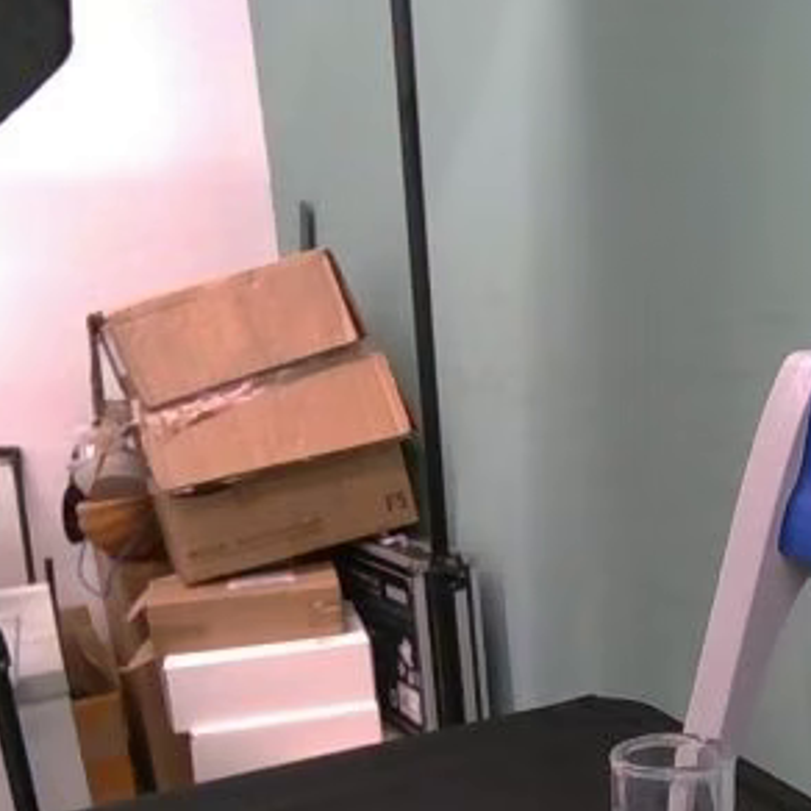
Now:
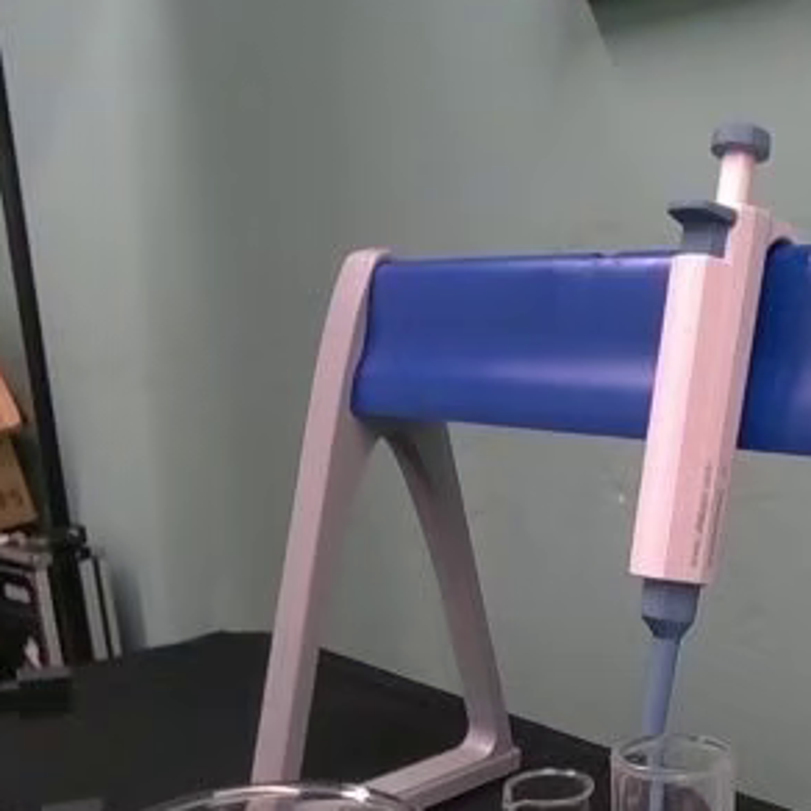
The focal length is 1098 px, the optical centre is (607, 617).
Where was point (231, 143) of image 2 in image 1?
[626, 161]
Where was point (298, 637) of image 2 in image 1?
out of view
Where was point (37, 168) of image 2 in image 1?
[440, 187]
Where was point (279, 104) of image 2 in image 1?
[677, 120]
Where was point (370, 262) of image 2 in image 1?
out of view
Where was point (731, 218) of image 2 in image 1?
out of view
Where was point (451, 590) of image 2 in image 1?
out of view
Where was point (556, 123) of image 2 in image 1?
out of view
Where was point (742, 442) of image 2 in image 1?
out of view
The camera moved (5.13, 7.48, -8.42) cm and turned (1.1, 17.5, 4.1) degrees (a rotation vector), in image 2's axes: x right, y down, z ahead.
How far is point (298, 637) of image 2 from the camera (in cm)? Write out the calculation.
Same point in image 1: out of view, so can't triangulate
Depth by eye ≈ 48.9 cm
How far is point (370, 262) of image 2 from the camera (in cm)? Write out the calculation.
Same point in image 1: out of view, so can't triangulate
Depth by eye ≈ 48.3 cm
